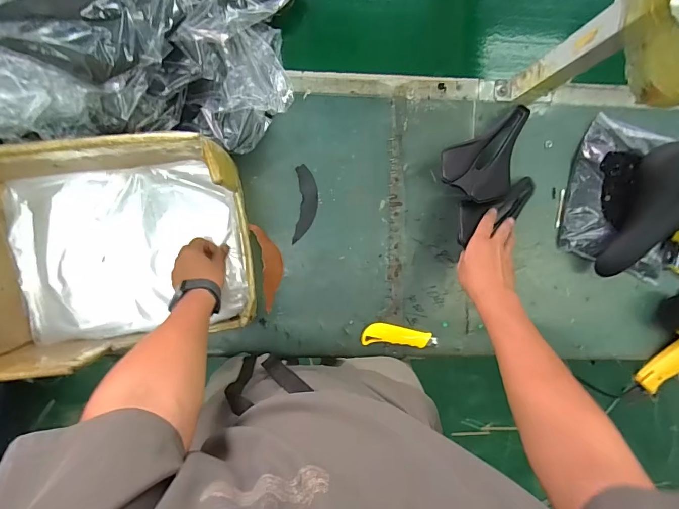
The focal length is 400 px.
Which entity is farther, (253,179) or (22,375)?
(253,179)

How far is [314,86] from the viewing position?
2.410 feet

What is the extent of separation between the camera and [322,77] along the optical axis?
73.8cm

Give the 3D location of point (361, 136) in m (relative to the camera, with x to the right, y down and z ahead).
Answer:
(0.041, -0.222, 0.745)

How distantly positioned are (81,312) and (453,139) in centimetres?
75.0

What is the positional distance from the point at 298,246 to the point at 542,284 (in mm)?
483

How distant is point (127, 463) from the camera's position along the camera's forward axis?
0.284m

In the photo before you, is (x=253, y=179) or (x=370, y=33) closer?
(x=253, y=179)

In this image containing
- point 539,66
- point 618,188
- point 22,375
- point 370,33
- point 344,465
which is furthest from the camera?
point 370,33

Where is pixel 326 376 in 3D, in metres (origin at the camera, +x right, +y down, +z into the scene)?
(-0.020, 0.185, 0.603)

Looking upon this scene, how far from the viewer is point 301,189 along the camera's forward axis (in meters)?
0.744

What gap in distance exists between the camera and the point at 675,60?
0.449 meters

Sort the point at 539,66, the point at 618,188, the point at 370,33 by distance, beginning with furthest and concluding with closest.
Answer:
1. the point at 370,33
2. the point at 618,188
3. the point at 539,66

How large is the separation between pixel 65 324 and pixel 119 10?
51.3cm

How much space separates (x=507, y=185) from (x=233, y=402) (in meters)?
0.568

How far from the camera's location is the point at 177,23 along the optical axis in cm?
57.5

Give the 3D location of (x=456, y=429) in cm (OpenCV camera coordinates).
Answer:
(42.8, 63.8, 144.5)

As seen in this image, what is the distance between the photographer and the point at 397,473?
0.280 m

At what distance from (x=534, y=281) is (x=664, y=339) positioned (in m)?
0.281

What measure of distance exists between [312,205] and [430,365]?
0.970 metres

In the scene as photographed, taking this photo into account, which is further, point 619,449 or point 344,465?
point 619,449

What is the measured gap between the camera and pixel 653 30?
0.453 m

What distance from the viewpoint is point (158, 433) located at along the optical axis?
313 mm
